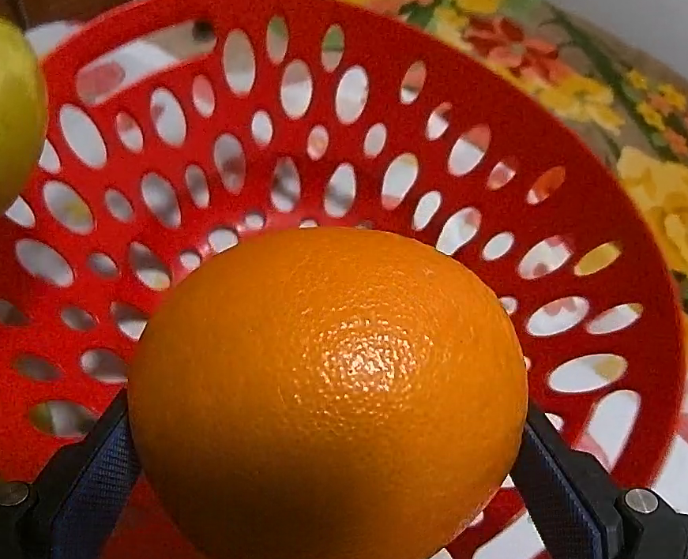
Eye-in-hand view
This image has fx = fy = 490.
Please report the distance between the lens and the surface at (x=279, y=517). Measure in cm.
7.7 cm

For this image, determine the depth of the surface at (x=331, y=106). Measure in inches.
8.7 in

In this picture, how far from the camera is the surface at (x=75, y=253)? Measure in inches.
6.7 in

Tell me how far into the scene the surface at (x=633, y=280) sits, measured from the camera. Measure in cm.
14.5 cm

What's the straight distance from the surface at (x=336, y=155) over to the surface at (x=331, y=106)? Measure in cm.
2.5 cm

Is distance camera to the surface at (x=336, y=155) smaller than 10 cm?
no

